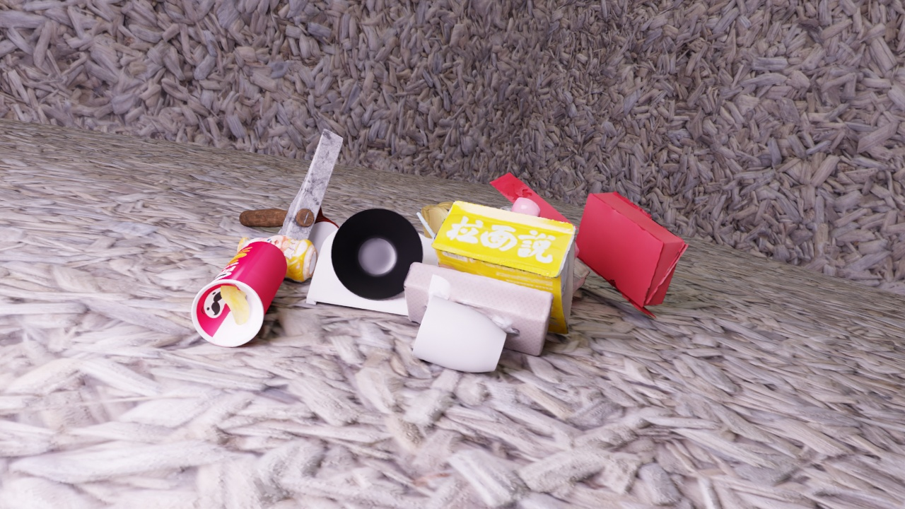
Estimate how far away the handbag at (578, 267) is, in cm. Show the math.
Edge pixels: (514, 205), (584, 284)
True span: about 18.8 cm
Span in the image = sqrt((584 - 514)^2 + (284 - 205)^2) = 106 px
Focal length: about 650 px
Distance from the camera = focal length * true span / span in the image = 650 * 18.8 / 106 = 115.3 cm
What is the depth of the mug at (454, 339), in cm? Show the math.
Edge pixels: (420, 324), (501, 352)
True span: about 9.7 cm
Span in the image = sqrt((501 - 420)^2 + (352 - 324)^2) = 86 px
Distance from the camera = focal length * true span / span in the image = 650 * 9.7 / 86 = 73.3 cm
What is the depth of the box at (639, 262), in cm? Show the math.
Edge pixels: (582, 215), (671, 281)
True span: about 21.3 cm
Span in the image = sqrt((671 - 582)^2 + (281 - 215)^2) = 111 px
Distance from the camera = focal length * true span / span in the image = 650 * 21.3 / 111 = 124.7 cm
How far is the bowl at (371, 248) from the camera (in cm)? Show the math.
Edge pixels: (331, 254), (423, 254)
True span: about 12.7 cm
Span in the image = 423 - 331 = 92 px
Distance from the camera = focal length * true span / span in the image = 650 * 12.7 / 92 = 89.7 cm
